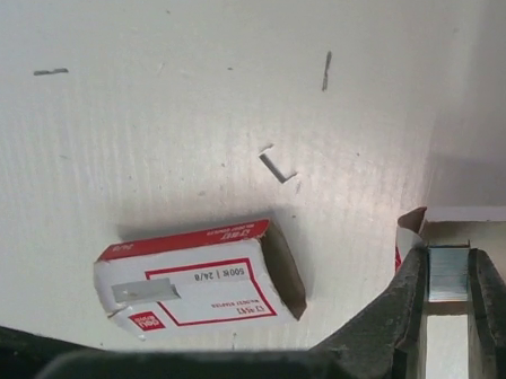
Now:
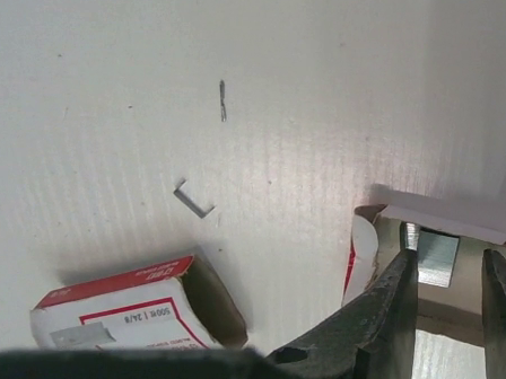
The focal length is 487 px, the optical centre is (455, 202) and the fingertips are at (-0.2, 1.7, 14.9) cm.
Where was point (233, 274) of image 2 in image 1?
[301, 241]
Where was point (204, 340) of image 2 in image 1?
[274, 303]
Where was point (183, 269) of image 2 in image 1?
[261, 231]
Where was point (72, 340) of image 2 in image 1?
[134, 294]
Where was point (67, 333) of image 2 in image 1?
[129, 287]
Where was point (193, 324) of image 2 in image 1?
[266, 286]
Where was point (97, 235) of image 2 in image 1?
[168, 192]
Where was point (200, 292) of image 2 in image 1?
[272, 256]
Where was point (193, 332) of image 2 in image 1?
[264, 294]
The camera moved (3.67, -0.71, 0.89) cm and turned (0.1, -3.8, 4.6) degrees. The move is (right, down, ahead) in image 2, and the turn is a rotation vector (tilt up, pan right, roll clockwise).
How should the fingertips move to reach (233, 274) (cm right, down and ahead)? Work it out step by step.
In image 1: (301, 241)
Lens distortion: small
Corrected for the turn = (301, 241) rotated by (-0.1, 3.8, -4.6) degrees = (339, 252)
Shift in x = 339 - 233 = 106 px
Pixels from centre = 339 - 455 = -116 px
Depth = (focal length * move right - pixels from centre * move ahead) / shift = (487 * 3.67 - (-116) * 0.89) / 106 = (1787.29 - (-103.24)) / 106 = 1890.53 / 106 = 17.8 cm
Right of the camera = (x - centre x) * depth / focal length = (233 - 455) * 17.8 / 487 = -8.1 cm
Down from the camera = (y - centre y) * depth / focal length = (274 - 202) * 17.8 / 487 = 2.6 cm
Offset = (right, down, depth) - fingertips = (-8.1, 2.6, 17.8) - (-0.2, 1.7, 14.9) = (-7.9, 0.9, 2.9) cm
Between the fingers? no
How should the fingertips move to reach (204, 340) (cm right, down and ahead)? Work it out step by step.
In image 1: (274, 303)
Lens distortion: small
Corrected for the turn = (274, 303) rotated by (-0.1, 3.8, -4.6) degrees = (318, 314)
Shift in x = 318 - 204 = 114 px
Pixels from centre = 318 - 455 = -137 px
Depth = (focal length * move right - pixels from centre * move ahead) / shift = (487 * 3.67 - (-137) * 0.89) / 114 = (1787.29 - (-121.93)) / 114 = 1909.22 / 114 = 16.7 cm
Right of the camera = (x - centre x) * depth / focal length = (204 - 455) * 16.7 / 487 = -8.6 cm
Down from the camera = (y - centre y) * depth / focal length = (340 - 202) * 16.7 / 487 = 4.7 cm
Offset = (right, down, depth) - fingertips = (-8.6, 4.7, 16.7) - (-0.2, 1.7, 14.9) = (-8.4, 3.0, 1.8) cm
Between the fingers? no
